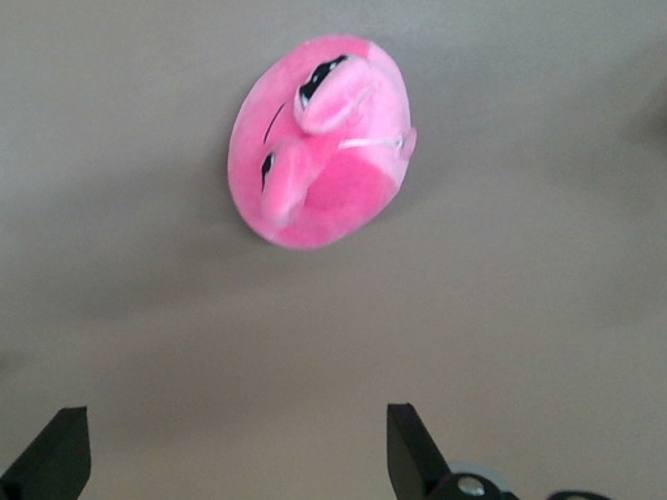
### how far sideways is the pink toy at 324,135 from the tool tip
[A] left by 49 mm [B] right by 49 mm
[B] right by 49 mm

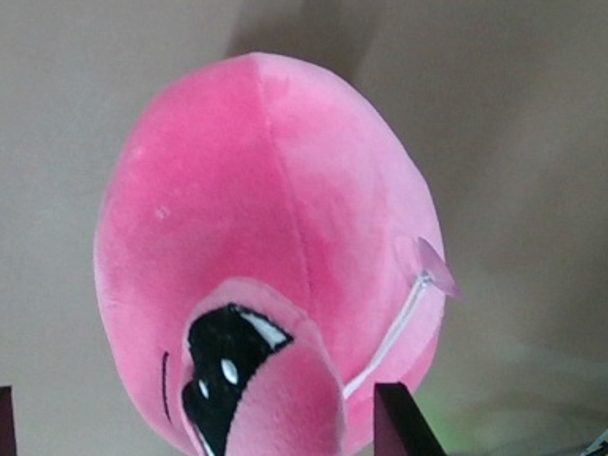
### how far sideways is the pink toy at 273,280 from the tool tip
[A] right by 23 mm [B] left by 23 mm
[A] right by 23 mm

